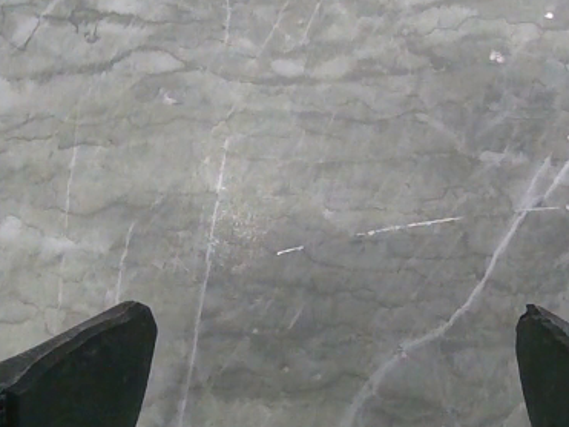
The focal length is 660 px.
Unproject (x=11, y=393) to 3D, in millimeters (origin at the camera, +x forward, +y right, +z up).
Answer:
(95, -37, -25)

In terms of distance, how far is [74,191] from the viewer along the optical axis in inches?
7.62

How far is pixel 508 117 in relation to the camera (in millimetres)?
187

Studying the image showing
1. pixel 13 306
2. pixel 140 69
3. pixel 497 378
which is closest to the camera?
pixel 497 378

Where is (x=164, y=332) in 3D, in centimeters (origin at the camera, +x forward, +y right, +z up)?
(17.7, -3.1, -3.1)

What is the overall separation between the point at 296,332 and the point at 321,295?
0.038ft

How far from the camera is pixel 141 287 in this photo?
182mm

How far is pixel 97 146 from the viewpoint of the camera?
0.648 feet

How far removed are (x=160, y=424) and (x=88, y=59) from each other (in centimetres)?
11.0

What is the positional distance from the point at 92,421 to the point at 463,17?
0.154 meters

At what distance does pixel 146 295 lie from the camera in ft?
0.593

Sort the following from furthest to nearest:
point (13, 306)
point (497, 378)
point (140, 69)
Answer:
point (140, 69) > point (13, 306) > point (497, 378)

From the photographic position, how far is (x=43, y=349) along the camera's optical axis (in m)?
0.115

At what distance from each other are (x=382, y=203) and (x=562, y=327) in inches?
2.84

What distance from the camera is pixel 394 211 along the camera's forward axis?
18.1 centimetres

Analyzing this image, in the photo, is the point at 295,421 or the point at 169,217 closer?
the point at 295,421

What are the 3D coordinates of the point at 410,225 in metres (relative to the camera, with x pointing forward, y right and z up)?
(0.179, 0.035, -0.003)

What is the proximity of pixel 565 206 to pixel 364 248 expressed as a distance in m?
0.057

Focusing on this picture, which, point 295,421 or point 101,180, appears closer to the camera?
point 295,421

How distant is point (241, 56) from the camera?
20.3cm

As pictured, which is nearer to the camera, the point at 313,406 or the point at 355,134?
the point at 313,406

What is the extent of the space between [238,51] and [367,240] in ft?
0.232

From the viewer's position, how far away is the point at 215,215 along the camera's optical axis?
18.6 cm
